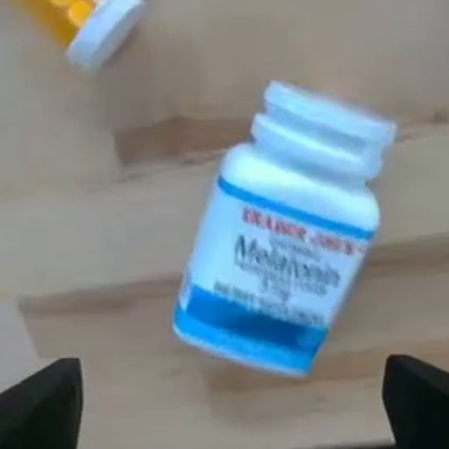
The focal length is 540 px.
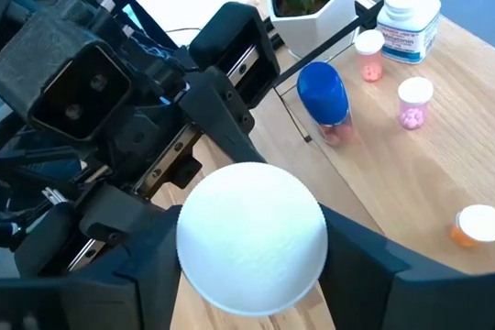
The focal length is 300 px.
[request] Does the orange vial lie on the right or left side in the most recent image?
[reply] right
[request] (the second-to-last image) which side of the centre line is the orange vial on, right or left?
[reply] left
